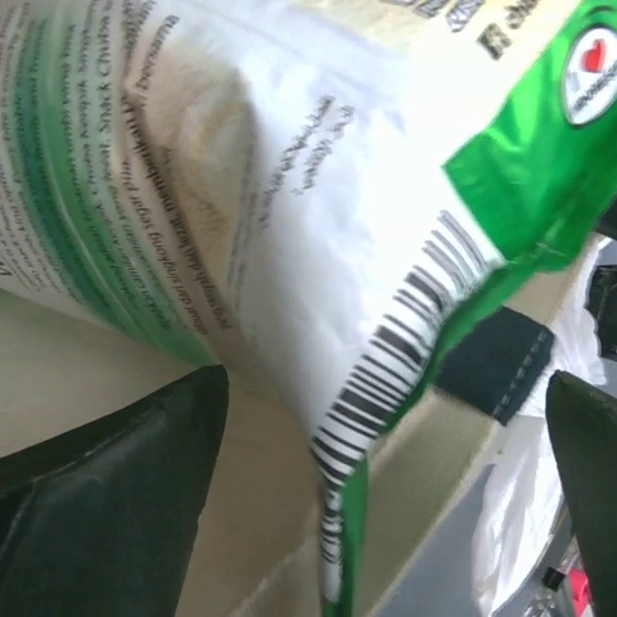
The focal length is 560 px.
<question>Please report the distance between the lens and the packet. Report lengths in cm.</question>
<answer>9.3</answer>
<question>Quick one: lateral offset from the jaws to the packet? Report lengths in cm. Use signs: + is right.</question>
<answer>-1.8</answer>
